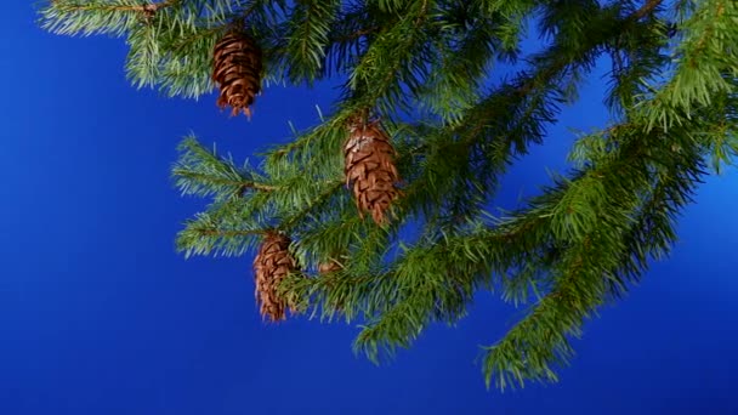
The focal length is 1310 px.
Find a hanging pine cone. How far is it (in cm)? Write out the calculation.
Position in the image: (370, 169)
Opposite edges: (362, 121), (379, 223)
Size in the image = √((379 - 362)² + (223 - 121)²) = 103 px
True size ≈ 7.2 cm
Distance = focal length · true size / size in the image = 1310 · 7.2 / 103 = 91.6 cm
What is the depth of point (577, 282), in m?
0.916
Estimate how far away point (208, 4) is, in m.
0.929
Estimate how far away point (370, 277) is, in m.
0.983
